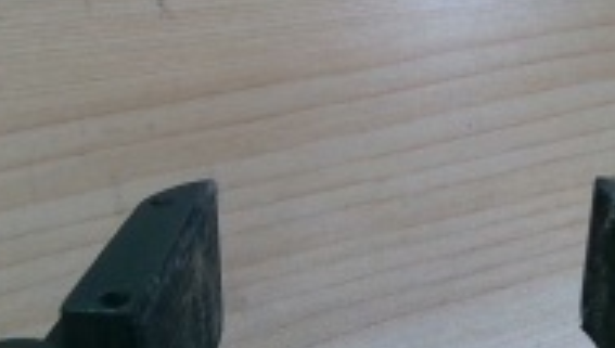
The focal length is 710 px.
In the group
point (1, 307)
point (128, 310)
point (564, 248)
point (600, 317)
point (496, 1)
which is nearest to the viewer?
point (128, 310)

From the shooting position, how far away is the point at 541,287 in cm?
16.5

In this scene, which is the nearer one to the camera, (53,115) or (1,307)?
(1,307)

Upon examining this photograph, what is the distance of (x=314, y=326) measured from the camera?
15.5cm

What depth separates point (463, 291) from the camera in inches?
6.42

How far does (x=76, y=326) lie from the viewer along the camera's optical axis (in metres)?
0.071

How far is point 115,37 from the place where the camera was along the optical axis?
7.91 inches

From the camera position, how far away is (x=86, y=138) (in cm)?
17.9

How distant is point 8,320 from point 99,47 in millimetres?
82

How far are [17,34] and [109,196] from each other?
0.062 metres

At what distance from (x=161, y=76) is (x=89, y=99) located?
0.020 meters

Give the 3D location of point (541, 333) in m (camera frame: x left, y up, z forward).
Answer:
(-0.053, -0.036, 0.158)

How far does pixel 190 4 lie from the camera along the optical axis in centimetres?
21.1

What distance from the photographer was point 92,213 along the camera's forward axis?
16.7cm

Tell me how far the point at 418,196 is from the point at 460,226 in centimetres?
1.3

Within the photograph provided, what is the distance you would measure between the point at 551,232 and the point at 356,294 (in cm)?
5.4

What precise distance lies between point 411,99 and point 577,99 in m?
0.050

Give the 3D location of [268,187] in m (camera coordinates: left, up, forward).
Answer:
(0.010, -0.003, 0.176)

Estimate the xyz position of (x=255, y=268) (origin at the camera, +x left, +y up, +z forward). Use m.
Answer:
(0.012, -0.022, 0.162)

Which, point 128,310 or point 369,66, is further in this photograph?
point 369,66

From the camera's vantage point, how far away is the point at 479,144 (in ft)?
0.623

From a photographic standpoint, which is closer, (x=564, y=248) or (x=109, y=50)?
(x=564, y=248)

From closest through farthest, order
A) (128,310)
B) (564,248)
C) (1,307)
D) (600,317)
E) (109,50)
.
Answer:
(128,310) → (600,317) → (1,307) → (564,248) → (109,50)
